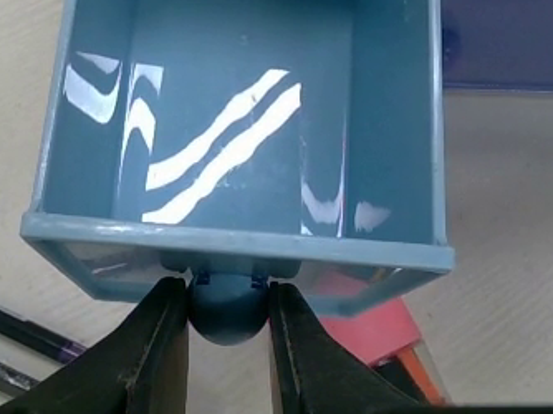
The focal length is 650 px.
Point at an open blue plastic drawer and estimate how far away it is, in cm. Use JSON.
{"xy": [254, 17], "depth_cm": 19.3}
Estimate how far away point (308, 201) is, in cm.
17.8
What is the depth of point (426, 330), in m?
0.265
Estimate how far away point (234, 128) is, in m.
0.186
